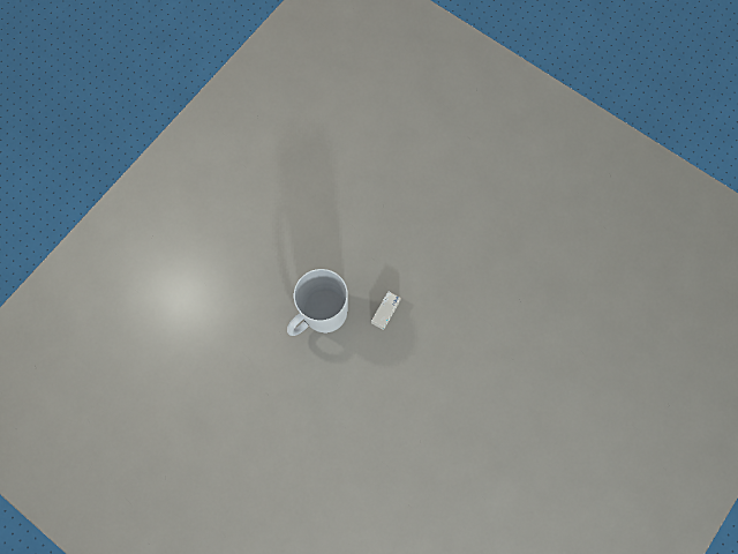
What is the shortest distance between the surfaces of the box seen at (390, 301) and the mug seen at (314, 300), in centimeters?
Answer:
3.7
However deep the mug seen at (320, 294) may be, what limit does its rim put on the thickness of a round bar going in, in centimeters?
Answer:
7.0
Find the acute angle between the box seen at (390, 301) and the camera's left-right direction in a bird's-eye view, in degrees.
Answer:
60
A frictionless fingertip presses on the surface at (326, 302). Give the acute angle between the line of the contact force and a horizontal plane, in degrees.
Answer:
90
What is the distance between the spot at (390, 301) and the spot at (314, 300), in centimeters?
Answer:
11.3
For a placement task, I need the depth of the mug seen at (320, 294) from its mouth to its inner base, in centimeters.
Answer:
8.9
